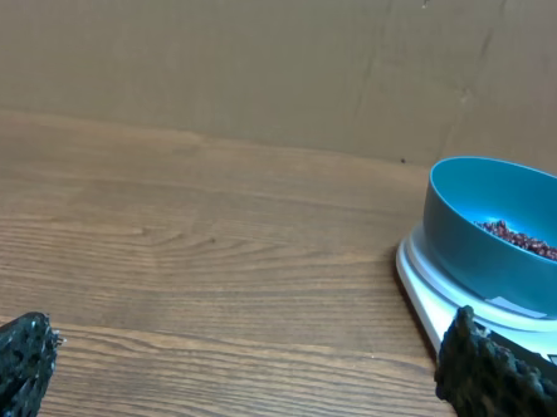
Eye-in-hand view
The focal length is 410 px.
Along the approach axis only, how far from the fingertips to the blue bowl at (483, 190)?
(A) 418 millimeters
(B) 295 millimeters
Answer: (B)
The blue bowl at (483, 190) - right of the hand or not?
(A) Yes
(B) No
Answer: (A)
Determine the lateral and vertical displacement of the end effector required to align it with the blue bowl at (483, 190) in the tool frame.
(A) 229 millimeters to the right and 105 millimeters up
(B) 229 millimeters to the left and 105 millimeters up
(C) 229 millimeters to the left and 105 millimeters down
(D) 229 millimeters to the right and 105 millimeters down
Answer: (D)
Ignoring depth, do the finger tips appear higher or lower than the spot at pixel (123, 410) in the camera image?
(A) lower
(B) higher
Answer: (B)
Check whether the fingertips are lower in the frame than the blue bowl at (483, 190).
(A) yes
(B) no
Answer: (A)
